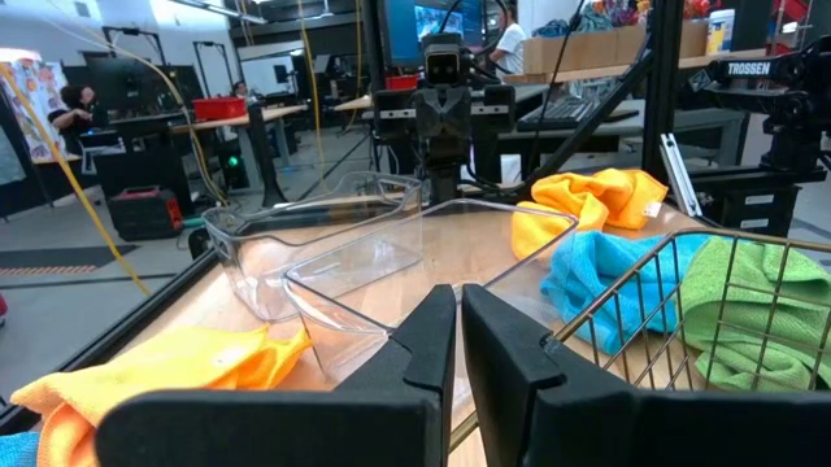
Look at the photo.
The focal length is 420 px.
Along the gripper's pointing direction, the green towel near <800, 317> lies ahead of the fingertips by 0.177 m.
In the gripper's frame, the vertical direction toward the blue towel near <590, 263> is down.
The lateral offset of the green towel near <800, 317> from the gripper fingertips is 0.275 m to the right.
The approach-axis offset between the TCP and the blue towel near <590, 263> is 0.284 m.
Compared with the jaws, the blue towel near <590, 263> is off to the right.
